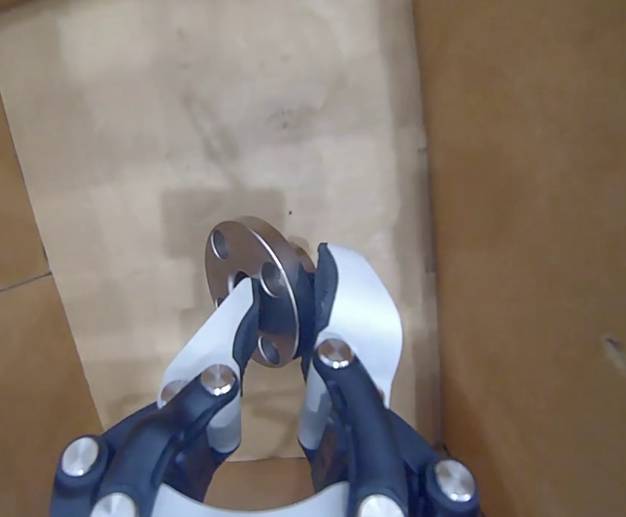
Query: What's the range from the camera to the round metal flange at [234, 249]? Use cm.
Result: ~13.6 centimeters
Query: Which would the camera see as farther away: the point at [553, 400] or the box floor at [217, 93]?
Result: The box floor at [217, 93]
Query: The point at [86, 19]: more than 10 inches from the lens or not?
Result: No
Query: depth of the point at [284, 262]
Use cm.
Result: ~12.1 centimeters
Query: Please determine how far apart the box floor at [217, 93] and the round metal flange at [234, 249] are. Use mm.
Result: ~91 millimeters
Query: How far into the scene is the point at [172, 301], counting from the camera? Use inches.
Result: ~7.7 inches
